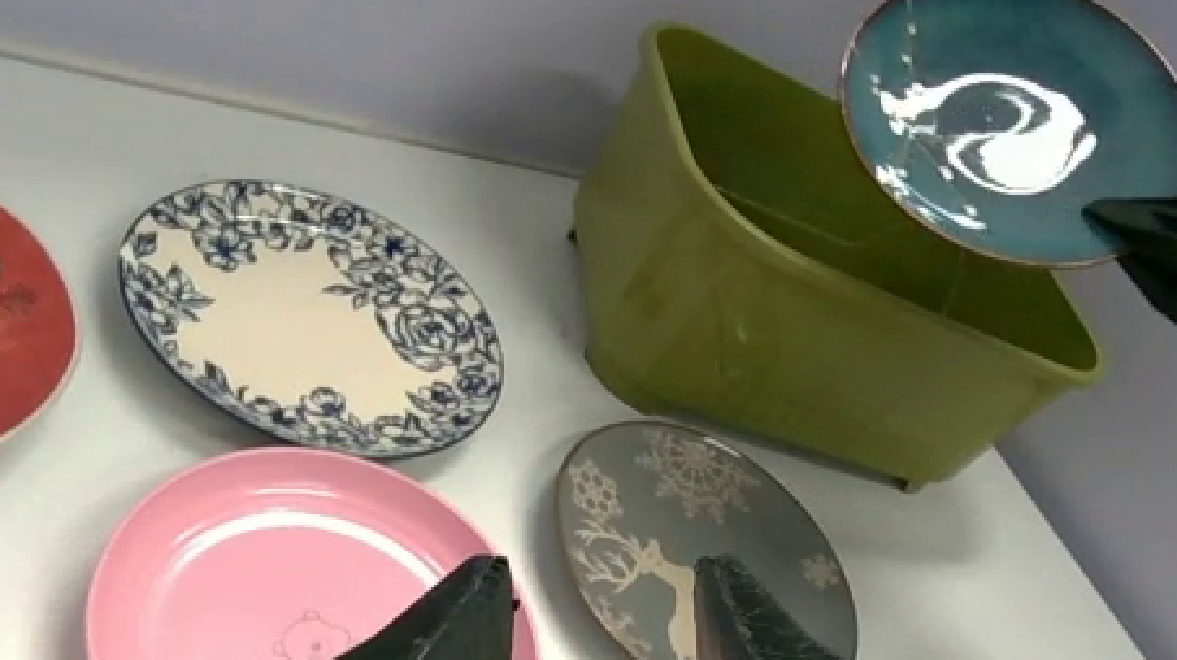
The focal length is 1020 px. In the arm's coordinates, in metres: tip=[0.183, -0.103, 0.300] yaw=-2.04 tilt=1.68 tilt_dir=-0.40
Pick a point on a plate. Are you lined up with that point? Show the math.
Plate: at (271, 557)
Going straight down, the gripper lands: below the image
Gap right in the image ≈ -0.024 m
Gap up in the image ≈ 0.213 m
Image right, in the arm's axes = (cos(yaw), sin(yaw)) = (cos(-2.04), sin(-2.04)) = (-0.452, -0.892)
Image up, in the arm's axes = (-sin(yaw), cos(yaw)) = (0.892, -0.452)
Move = gap right · image right + gap up · image up = -0.024 · (-0.452, -0.892) + 0.213 · (0.892, -0.452) = (0.201, -0.075) m
New position = tip + move = (0.183, -0.103) + (0.201, -0.075) = (0.384, -0.178) m
Distance to move = √(0.201² + (-0.075)²) = 0.215 m
Lined up (within 0.02 m)? 0.215 ≥ 0.02, so no
